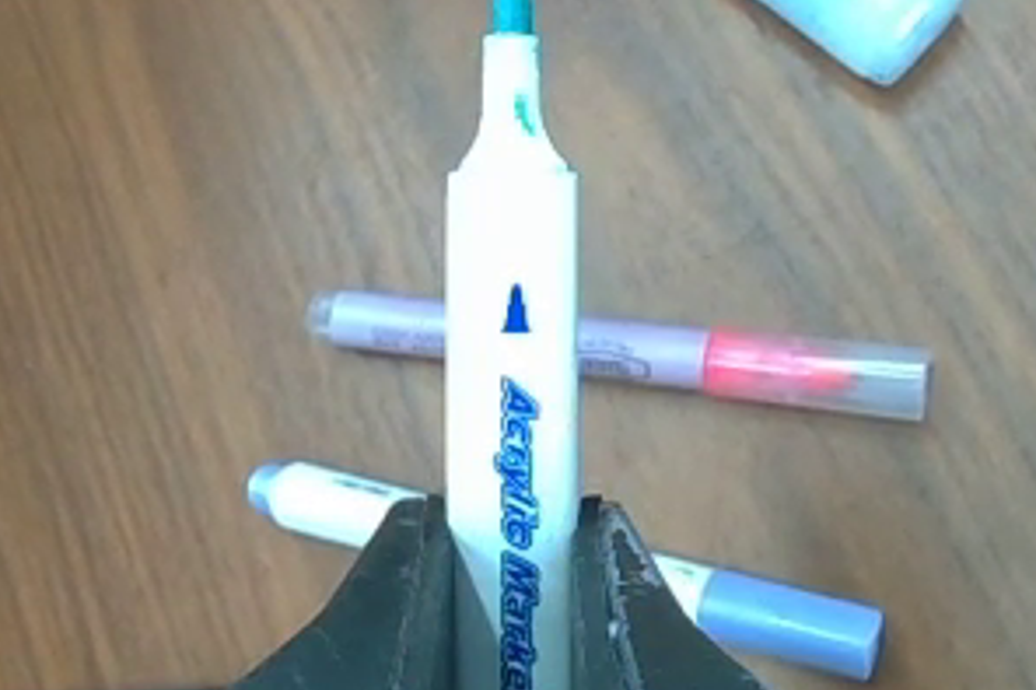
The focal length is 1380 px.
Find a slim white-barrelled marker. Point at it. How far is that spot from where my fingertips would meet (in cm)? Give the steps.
Where the fingertips would meet: pixel (515, 534), depth ≈ 14.9 cm
Slim white-barrelled marker: pixel (512, 190), depth ≈ 12.9 cm
Forward = object depth − fingertip depth = 12.9 − 14.9 = -2.0 cm
Right of the fingertips ≈ 0.0 cm
Down from the fingertips ≈ -3.4 cm
Straight-line distance = √(forward² + right² + down²) = √((-2.0)² + 0.0² + (-3.4)²) = 3.9 cm
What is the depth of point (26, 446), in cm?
30.2
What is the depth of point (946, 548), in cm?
23.8
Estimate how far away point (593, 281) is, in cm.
26.7
